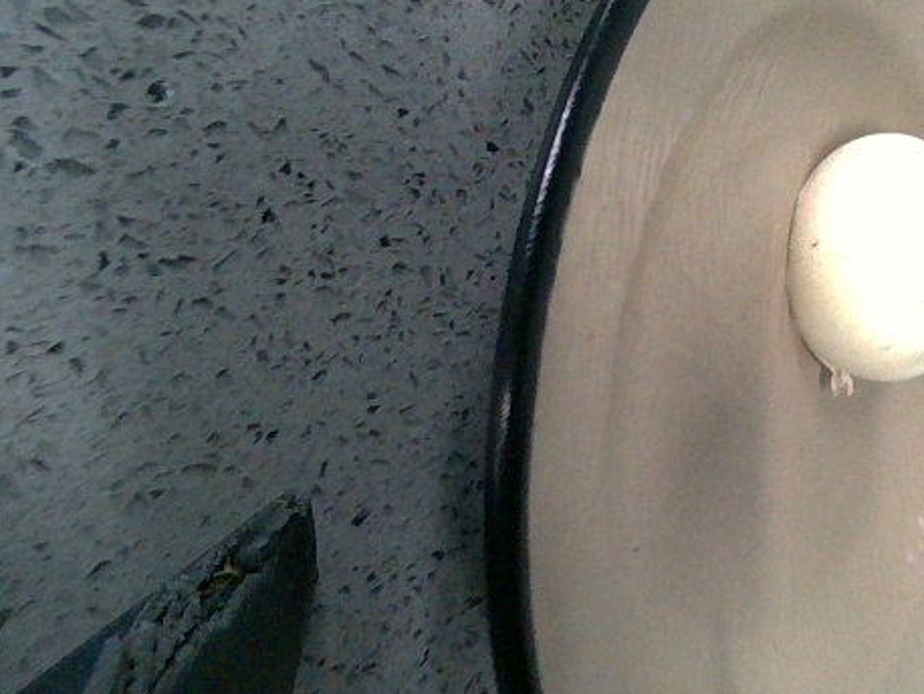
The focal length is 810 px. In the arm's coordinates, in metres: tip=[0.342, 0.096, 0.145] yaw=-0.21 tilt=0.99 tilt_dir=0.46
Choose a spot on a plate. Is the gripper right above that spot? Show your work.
Plate: at (733, 610)
Spot straight below the gripper: (579, 515)
Gap right in the picture ≈ 0.087 m
Gap up in the picture ≈ -0.037 m
Picture right, in the arm's axes = (cos(yaw), sin(yaw)) = (cos(-0.21), sin(-0.21)) = (0.978, -0.208)
Picture up, in the arm's axes = (-sin(yaw), cos(yaw)) = (0.208, 0.978)
Move = gap right * picture right + gap up * picture up = 0.087 * (0.978, -0.208) + (-0.037) * (0.208, 0.978) = (0.077, -0.054) m
Goal = tip + move = (0.342, 0.096) + (0.077, -0.054) = (0.419, 0.042) m
Length of the move = sqrt(0.077^2 + (-0.054)^2) = 0.094 m
Lined up (within 0.02 m)? 0.094 >= 0.02, so no
